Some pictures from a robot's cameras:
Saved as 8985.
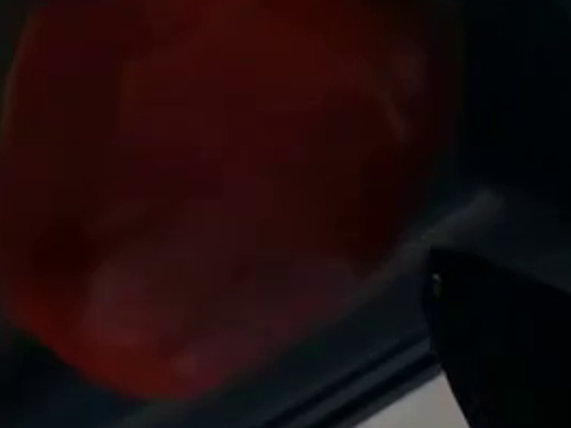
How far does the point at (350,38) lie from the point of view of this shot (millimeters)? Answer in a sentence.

The point at (350,38) appears at a camera distance of 97 mm.

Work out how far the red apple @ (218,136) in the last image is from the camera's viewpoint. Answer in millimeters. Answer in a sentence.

Along the camera's viewing axis, the red apple @ (218,136) in the last image is 95 mm out.

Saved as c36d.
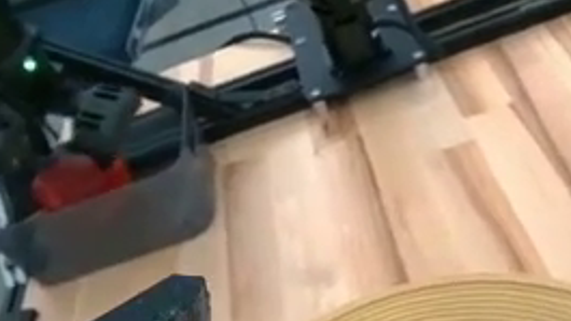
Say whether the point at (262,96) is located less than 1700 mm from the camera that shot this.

Yep

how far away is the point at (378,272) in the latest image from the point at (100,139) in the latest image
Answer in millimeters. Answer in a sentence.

From the point at (100,139) in the latest image to the point at (378,272) in the latest image it is 236 mm.

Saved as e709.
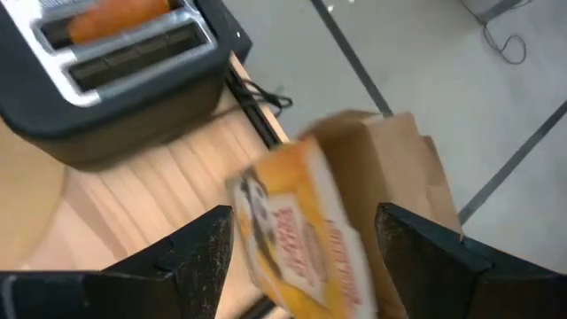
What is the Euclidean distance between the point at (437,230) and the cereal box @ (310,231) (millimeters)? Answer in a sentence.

The distance of the point at (437,230) from the cereal box @ (310,231) is about 155 mm.

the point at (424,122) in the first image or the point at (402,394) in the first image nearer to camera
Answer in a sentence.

Of the point at (424,122) in the first image and the point at (402,394) in the first image, the lower depth value goes to the point at (424,122) in the first image.

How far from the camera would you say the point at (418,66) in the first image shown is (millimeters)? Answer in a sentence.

From the lens, the point at (418,66) in the first image shown is about 103 mm away.

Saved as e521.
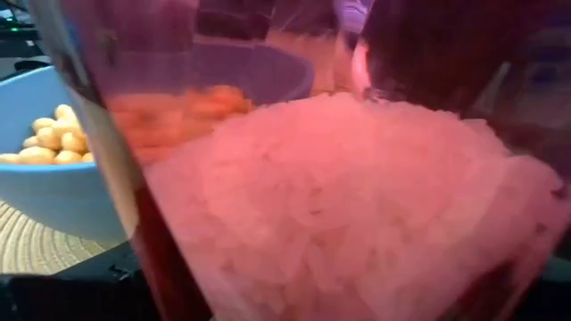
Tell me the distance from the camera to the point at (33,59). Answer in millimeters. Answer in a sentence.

From the viewpoint of this photo, the point at (33,59) is 453 mm away.

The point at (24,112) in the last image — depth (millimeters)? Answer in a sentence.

As far as I can tell, the point at (24,112) in the last image is 158 mm from the camera.

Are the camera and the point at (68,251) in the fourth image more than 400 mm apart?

Nope

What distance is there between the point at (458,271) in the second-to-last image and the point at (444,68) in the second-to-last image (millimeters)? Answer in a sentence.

The distance of the point at (458,271) in the second-to-last image from the point at (444,68) in the second-to-last image is about 2350 mm.

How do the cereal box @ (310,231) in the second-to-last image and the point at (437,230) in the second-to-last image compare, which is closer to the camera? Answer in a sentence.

Looking at the cereal box @ (310,231) in the second-to-last image and the point at (437,230) in the second-to-last image, the camera sits closer to the point at (437,230) in the second-to-last image.

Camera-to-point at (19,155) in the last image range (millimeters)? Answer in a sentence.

The estimated depth of the point at (19,155) in the last image from the camera is 131 mm.

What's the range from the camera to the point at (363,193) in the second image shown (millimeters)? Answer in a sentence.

Measured from the camera, the point at (363,193) in the second image shown is 598 mm away.

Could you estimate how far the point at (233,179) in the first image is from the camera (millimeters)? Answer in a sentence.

As far as I can tell, the point at (233,179) in the first image is 98 mm from the camera.

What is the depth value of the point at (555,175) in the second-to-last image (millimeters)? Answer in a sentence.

The camera sees the point at (555,175) in the second-to-last image at a depth of 2226 mm.

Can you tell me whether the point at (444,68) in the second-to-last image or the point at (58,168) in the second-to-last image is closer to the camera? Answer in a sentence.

The point at (444,68) in the second-to-last image and the point at (58,168) in the second-to-last image differ in depth, and the closer of them is the point at (58,168) in the second-to-last image.

